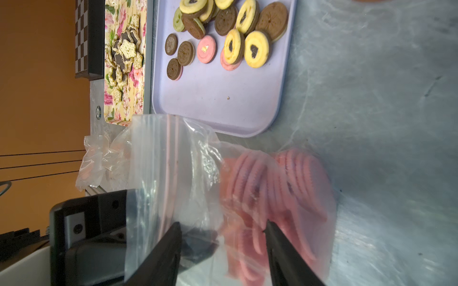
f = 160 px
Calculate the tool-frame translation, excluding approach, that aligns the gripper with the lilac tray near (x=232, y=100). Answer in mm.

9 mm to the right / 41 mm up

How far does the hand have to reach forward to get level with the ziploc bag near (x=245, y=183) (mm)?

25 mm

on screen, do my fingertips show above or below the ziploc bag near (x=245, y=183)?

Below

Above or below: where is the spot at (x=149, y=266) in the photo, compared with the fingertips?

Below

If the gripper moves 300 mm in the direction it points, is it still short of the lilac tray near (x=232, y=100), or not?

No

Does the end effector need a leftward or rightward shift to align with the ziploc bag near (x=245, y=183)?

Right

